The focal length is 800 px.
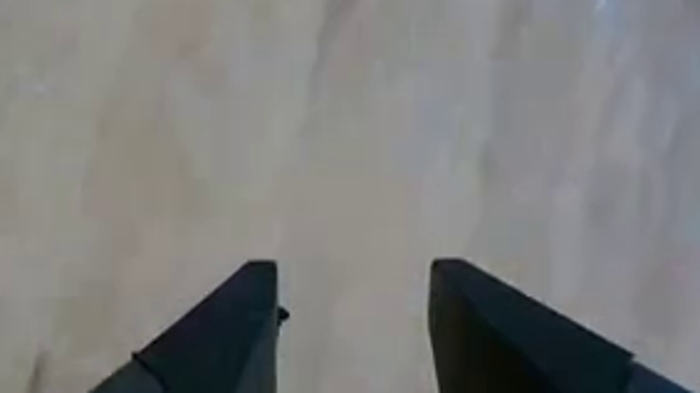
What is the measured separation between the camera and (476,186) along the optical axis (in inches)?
7.33

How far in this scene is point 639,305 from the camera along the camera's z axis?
0.642ft

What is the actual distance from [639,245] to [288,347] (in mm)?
90

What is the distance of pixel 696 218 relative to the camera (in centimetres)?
20.6

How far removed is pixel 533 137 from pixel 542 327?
0.116 metres

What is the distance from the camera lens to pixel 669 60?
8.41 inches

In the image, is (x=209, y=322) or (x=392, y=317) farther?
(x=392, y=317)

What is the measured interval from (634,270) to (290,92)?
91 mm

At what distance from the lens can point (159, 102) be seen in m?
0.164

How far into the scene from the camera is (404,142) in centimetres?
18.2

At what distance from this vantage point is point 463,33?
193 millimetres

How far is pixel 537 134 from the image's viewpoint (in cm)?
19.5

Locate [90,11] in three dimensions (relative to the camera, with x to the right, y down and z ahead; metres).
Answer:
(-0.055, -0.039, 0.162)

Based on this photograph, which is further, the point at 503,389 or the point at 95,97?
the point at 95,97

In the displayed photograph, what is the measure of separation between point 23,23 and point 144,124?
0.032m

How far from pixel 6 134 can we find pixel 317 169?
6.5 cm

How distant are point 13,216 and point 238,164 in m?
0.047

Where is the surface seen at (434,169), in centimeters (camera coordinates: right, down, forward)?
(1.8, -0.6, 18.3)

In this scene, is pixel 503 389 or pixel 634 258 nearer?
pixel 503 389

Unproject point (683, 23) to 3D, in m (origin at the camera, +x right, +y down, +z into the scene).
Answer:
(0.086, -0.045, 0.218)

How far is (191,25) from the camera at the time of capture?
16.9 centimetres
